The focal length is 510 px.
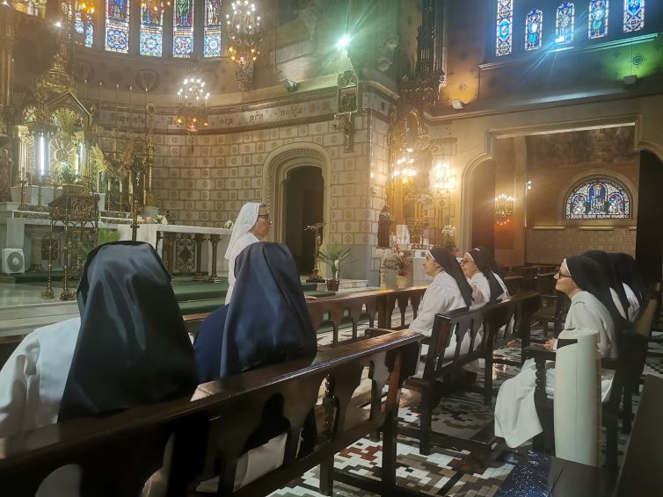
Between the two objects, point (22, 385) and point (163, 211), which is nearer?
point (22, 385)

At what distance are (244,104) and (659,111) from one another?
38.4 ft

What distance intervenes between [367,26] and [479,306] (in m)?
11.2

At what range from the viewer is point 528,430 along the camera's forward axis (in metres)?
3.38

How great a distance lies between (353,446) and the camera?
3.72 metres

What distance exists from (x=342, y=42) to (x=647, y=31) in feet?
29.3

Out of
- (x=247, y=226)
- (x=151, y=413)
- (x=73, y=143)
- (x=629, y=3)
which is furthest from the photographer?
(x=629, y=3)

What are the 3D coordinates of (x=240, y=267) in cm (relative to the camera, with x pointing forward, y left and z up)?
(219, 39, -8)

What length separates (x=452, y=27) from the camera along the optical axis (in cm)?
1756

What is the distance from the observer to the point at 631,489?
1074mm

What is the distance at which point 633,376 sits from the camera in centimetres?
352

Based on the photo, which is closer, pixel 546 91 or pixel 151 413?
pixel 151 413

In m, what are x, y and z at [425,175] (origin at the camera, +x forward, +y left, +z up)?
(15.27, -2.83, 2.22)

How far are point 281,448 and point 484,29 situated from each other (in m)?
18.1

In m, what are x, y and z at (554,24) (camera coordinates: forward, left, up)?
(16.42, -7.24, 7.29)

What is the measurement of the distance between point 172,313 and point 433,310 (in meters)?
3.57

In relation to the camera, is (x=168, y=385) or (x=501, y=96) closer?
(x=168, y=385)

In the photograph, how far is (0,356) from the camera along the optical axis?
2.62 metres

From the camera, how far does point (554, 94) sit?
15117 millimetres

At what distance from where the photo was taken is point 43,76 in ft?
42.2

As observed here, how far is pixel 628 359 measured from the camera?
3.28 m

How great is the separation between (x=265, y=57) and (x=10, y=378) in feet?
51.2

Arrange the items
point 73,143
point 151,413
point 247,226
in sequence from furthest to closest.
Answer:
point 73,143 → point 247,226 → point 151,413
